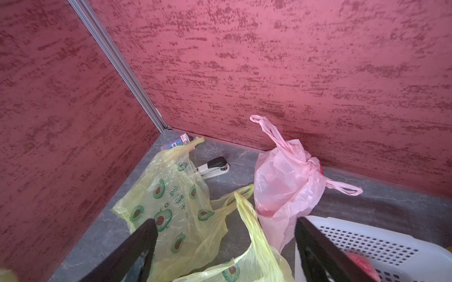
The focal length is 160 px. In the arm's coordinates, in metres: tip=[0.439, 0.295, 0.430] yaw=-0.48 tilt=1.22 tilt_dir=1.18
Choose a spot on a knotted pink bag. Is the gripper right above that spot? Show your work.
Knotted pink bag: at (283, 185)
Where the gripper would land: (261, 279)
Offset right in the image ≈ 0.083 m
Offset up in the image ≈ 0.156 m
Image right, in the arm's axes = (cos(yaw), sin(yaw)) = (cos(-0.48), sin(-0.48)) = (0.887, -0.462)
Image up, in the arm's axes = (-sin(yaw), cos(yaw)) = (0.462, 0.887)
Move = offset right × image right + offset up × image up = 0.083 × (0.887, -0.462) + 0.156 × (0.462, 0.887) = (0.146, 0.100) m
Target = tip + move = (0.439, 0.295) + (0.146, 0.100) = (0.585, 0.395) m
Length of the move = √(0.146² + 0.100²) = 0.177 m
Lined up (within 0.02 m)? 0.177 ≥ 0.02, so no
